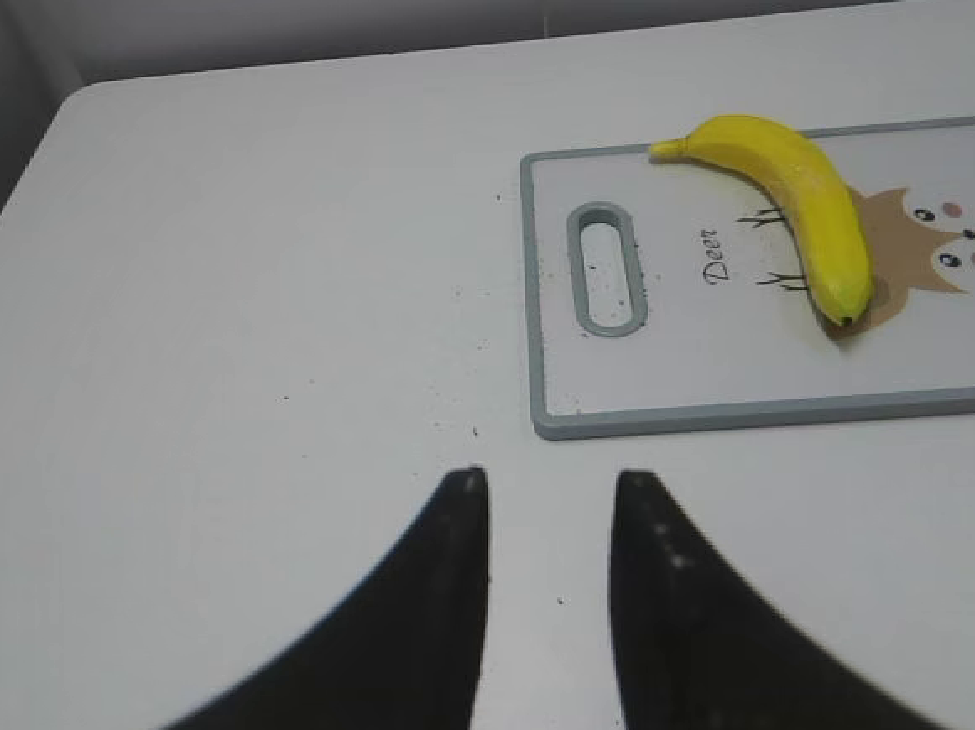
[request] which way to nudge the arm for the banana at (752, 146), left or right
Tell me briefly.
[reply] Right, as far as I can tell.
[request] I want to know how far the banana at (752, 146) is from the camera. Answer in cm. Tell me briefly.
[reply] Roughly 50.0 cm.
